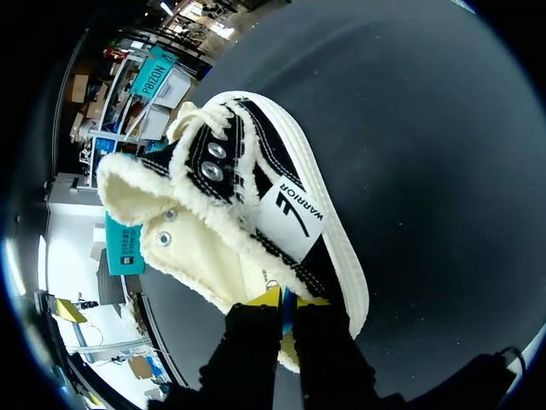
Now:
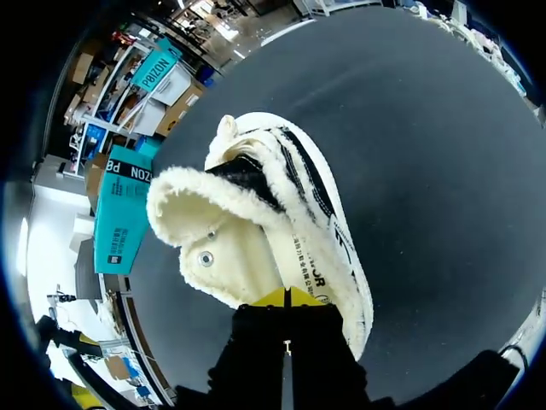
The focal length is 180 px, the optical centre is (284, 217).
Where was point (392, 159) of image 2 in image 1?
[376, 110]
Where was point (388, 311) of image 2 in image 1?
[388, 301]
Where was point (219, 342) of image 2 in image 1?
[218, 334]
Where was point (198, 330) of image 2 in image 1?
[200, 321]
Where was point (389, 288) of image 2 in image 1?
[387, 271]
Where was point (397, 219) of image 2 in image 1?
[391, 180]
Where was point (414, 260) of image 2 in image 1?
[418, 234]
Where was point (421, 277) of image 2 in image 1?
[429, 255]
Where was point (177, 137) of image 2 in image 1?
hidden
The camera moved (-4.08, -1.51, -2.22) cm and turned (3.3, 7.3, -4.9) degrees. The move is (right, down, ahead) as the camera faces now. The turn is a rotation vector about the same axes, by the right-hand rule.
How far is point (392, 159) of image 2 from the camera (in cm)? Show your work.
Same point in image 1: (376, 110)
Lens distortion: too large to triangulate
Depth by eye ≈ 14.5 cm
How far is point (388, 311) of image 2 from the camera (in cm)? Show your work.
Same point in image 1: (388, 301)
Lens distortion: too large to triangulate
Depth by eye ≈ 12.9 cm
